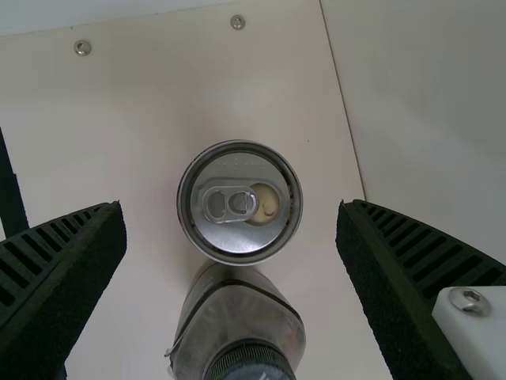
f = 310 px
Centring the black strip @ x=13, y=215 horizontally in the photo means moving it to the right.
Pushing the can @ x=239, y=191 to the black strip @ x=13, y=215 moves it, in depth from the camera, farther
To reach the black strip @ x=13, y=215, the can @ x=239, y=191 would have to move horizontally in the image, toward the left.
